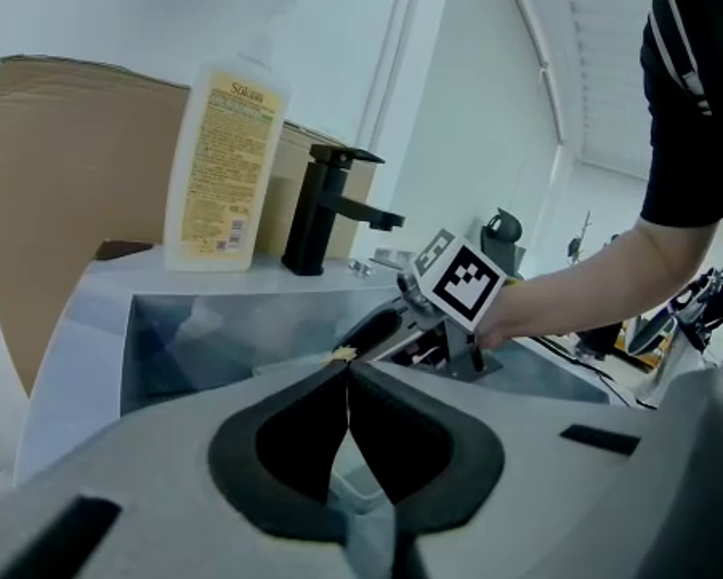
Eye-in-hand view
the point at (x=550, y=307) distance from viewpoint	226 mm.
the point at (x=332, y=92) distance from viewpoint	330 mm.
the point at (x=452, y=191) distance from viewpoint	1057 mm.
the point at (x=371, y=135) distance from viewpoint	416 mm.
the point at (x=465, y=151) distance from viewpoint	983 mm.
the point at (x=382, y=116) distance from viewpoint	402 mm.
